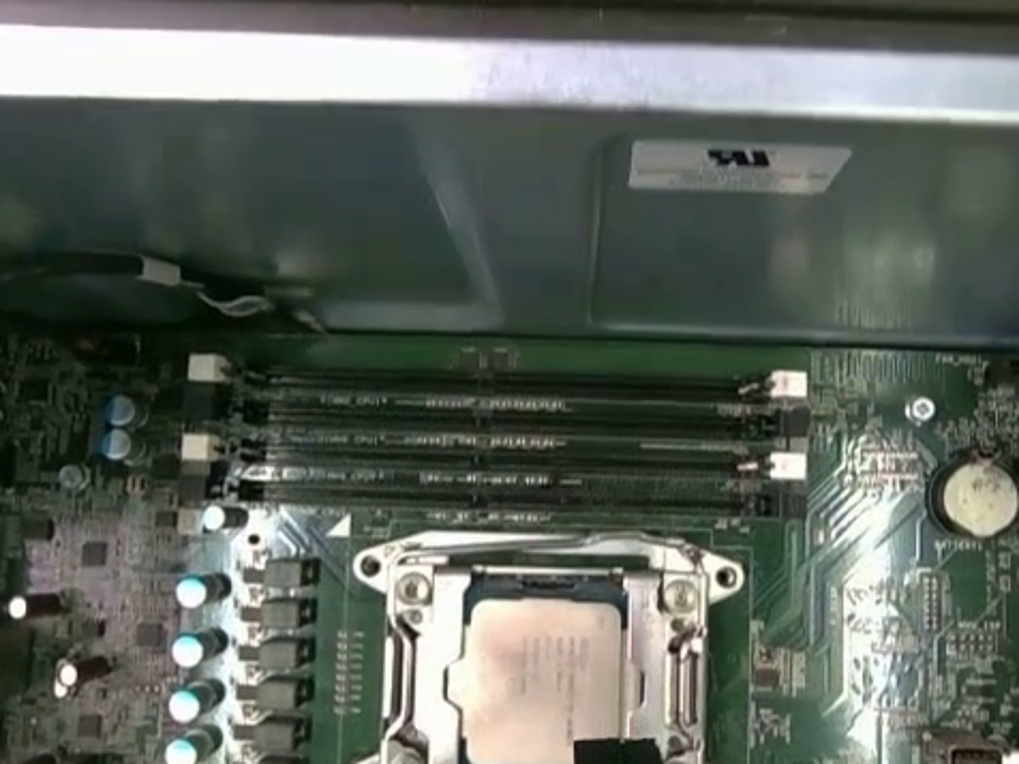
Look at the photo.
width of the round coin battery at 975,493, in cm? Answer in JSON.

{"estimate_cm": 2.3}

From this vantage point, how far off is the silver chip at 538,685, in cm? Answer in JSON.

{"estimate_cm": 21.5}

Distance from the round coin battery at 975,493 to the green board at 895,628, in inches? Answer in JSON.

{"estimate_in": 1.6}

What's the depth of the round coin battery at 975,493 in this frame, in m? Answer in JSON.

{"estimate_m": 0.222}

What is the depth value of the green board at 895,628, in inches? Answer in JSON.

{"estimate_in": 8.8}

